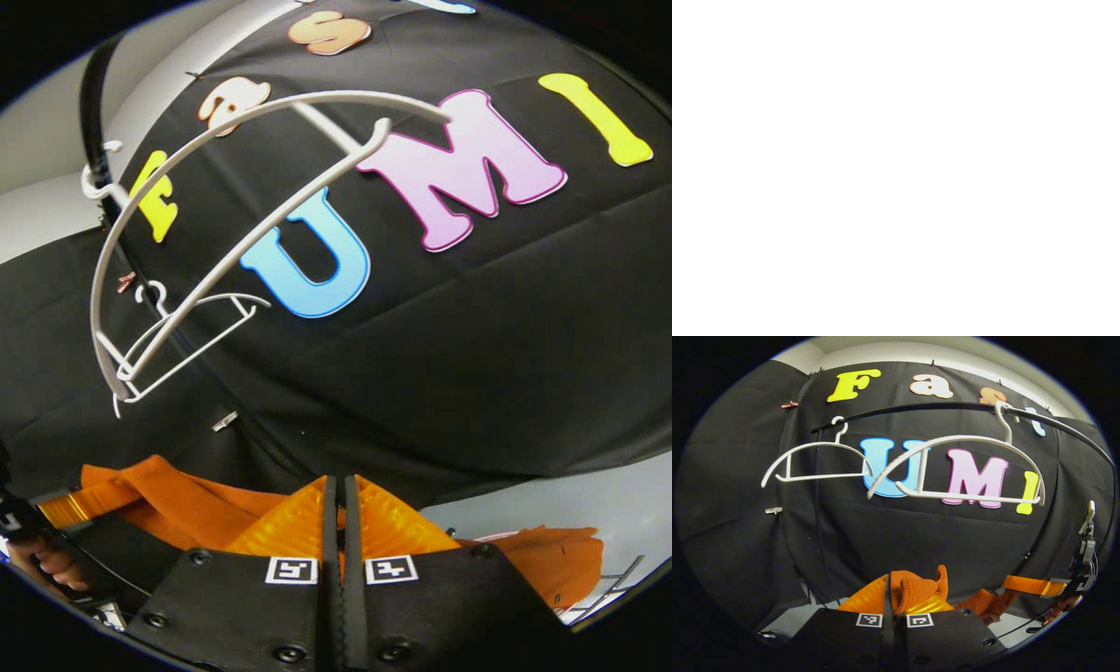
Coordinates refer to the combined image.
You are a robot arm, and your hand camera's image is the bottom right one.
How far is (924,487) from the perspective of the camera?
2.192 feet

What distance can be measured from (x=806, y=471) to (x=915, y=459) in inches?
21.88

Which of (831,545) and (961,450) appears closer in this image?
(961,450)

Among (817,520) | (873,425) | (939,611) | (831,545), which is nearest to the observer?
(939,611)

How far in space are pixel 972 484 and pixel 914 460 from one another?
1.015 ft

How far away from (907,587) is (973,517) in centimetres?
66.5

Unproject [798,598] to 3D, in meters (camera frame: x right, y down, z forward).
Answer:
(-0.748, 0.820, 0.735)

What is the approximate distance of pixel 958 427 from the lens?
0.577m

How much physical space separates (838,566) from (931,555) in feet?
1.830

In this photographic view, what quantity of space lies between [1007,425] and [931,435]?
20.34 inches

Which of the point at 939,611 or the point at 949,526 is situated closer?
the point at 939,611

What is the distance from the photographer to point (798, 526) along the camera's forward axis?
29.30 inches

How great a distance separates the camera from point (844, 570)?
0.804 metres

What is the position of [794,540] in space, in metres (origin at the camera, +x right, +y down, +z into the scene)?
(-0.622, 0.250, 0.736)

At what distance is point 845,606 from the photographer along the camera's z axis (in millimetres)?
75

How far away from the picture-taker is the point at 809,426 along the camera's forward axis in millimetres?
591

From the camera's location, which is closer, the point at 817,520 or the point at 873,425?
the point at 817,520

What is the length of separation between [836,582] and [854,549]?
38.6cm

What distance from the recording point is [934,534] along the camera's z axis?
2.258ft

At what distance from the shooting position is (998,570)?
759mm

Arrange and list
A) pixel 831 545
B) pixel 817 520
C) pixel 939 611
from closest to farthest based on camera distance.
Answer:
1. pixel 939 611
2. pixel 817 520
3. pixel 831 545

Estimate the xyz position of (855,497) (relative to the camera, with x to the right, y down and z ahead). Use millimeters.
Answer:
(-188, -36, 668)

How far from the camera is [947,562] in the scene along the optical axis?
2.418 ft
